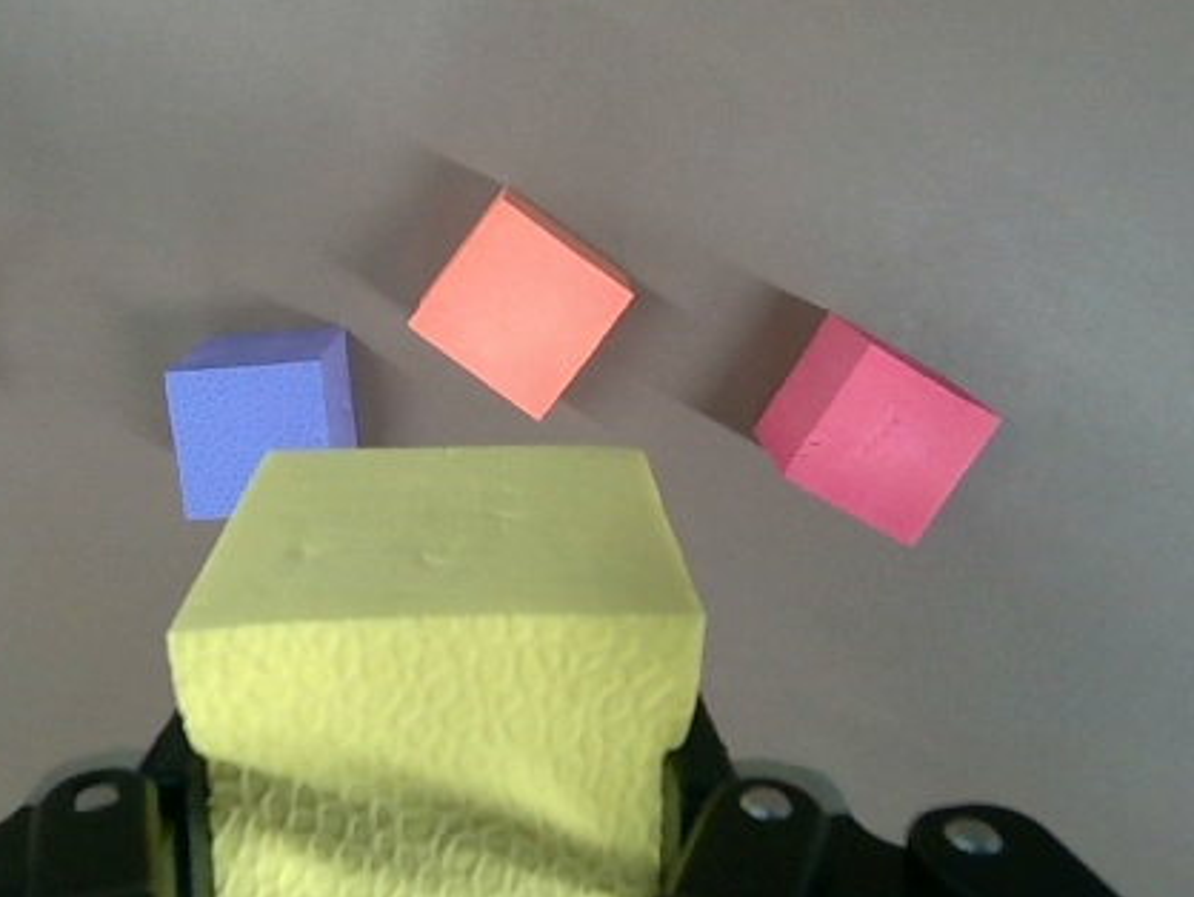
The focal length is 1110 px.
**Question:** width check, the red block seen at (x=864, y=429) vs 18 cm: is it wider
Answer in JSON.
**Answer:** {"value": false}

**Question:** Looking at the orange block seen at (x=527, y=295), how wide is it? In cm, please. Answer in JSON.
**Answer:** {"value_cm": 6.3}

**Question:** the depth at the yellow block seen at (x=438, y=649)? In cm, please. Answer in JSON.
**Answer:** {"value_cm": 12.0}

